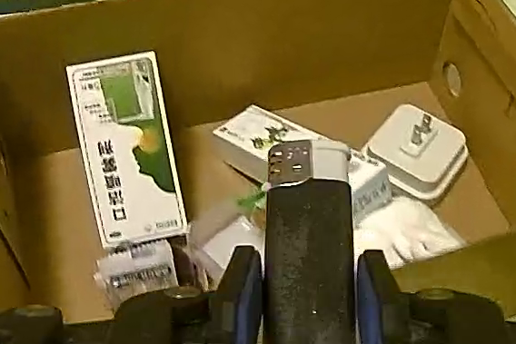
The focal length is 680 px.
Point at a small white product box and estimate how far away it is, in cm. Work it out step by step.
Pixel: (136, 192)
Endpoints: (83, 158), (170, 141)
Span in the image = sqrt((170 - 83)^2 + (158 - 141)^2) = 89 px
Real span: about 5.3 cm
Depth = focal length * real span / span in the image = 680 * 5.3 / 89 = 40.5 cm
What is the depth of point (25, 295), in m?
0.370
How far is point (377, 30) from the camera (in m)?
0.475
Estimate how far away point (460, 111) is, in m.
0.490
